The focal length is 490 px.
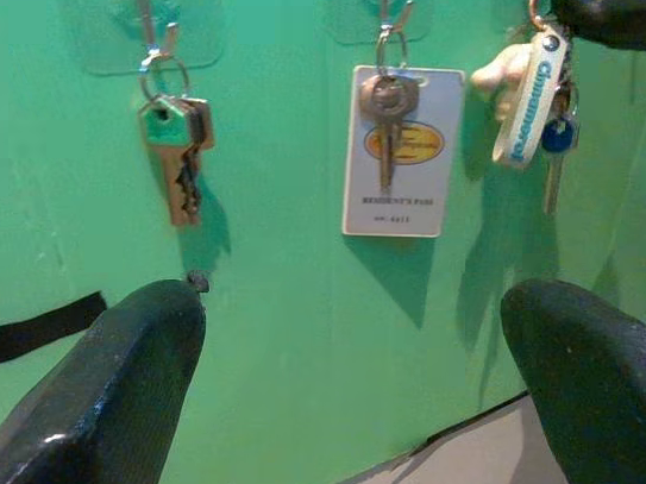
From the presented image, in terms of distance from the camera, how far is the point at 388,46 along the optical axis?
0.718 ft

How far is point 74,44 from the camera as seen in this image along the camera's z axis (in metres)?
0.165

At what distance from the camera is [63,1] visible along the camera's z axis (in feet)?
0.521

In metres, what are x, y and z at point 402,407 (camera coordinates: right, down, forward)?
(0.053, 0.111, 0.324)

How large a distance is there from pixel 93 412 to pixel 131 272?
0.153 meters

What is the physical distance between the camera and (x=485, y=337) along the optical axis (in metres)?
0.331

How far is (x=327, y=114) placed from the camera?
219 mm

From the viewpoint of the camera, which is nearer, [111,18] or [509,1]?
[111,18]

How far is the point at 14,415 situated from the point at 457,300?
269 mm

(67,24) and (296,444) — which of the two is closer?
(67,24)

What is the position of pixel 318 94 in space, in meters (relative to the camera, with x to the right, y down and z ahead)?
(-0.002, -0.065, 0.214)

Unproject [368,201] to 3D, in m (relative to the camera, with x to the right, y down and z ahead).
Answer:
(0.022, -0.020, 0.236)

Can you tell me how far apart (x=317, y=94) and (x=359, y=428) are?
211 millimetres

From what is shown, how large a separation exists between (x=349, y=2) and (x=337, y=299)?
14.2 centimetres

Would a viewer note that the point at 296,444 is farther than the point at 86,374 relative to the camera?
Yes

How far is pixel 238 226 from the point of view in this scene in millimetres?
219

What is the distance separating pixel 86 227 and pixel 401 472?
10.57 inches

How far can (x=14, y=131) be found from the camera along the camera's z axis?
16.5cm

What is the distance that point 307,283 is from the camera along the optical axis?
0.248m

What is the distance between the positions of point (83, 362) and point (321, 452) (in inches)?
10.39

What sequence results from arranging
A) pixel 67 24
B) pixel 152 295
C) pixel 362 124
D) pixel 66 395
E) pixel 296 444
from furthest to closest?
pixel 296 444 → pixel 362 124 → pixel 67 24 → pixel 152 295 → pixel 66 395

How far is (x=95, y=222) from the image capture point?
18.9 cm

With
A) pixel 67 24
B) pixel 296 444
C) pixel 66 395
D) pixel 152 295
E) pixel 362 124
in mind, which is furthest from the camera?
pixel 296 444
